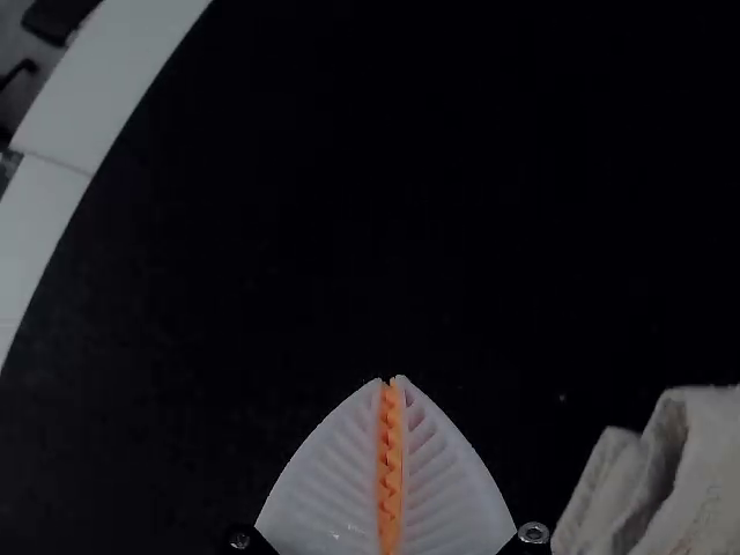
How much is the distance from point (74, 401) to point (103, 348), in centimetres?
3.6 centimetres.

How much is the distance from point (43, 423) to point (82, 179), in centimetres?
16.6 centimetres.

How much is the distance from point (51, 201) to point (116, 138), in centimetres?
6.8 centimetres.

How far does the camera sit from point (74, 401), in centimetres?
31.5 centimetres.

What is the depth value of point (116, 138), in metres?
0.382 metres.

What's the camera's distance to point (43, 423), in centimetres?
31.9 centimetres.

